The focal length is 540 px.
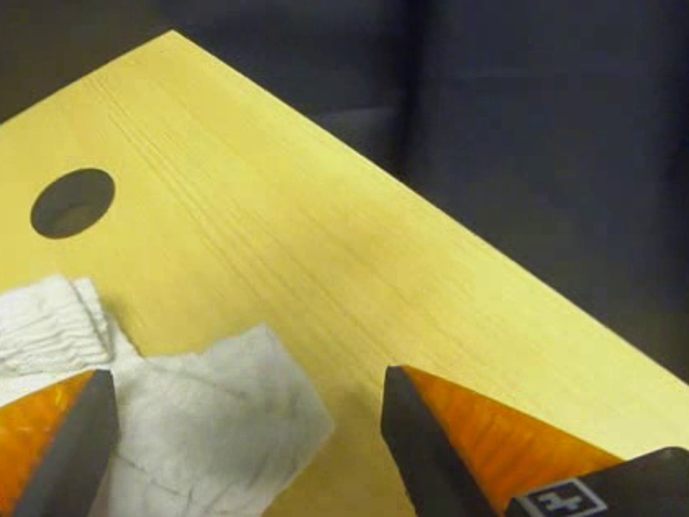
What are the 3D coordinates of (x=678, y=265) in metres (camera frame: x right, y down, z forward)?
(0.351, 0.028, 0.473)

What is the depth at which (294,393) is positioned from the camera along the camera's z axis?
20.1 cm

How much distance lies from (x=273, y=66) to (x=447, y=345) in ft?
1.144

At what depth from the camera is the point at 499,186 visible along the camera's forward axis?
52.0cm

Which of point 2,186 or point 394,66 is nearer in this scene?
point 2,186

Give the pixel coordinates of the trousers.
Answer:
[191,439]

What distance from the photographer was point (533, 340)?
0.209 meters

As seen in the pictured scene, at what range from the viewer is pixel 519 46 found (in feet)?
1.315

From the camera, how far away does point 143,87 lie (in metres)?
0.342

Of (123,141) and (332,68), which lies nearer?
(123,141)

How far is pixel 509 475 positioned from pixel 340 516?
0.337 ft

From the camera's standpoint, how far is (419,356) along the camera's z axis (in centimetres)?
21.2

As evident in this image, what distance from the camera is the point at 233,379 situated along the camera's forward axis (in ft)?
0.650

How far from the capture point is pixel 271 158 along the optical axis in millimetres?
290

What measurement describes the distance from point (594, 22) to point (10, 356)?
45.8 centimetres

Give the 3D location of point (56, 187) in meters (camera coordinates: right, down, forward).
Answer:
(-0.178, -0.045, 0.289)

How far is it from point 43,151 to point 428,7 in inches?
13.83

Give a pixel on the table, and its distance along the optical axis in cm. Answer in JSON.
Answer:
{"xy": [338, 256], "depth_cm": 24.6}
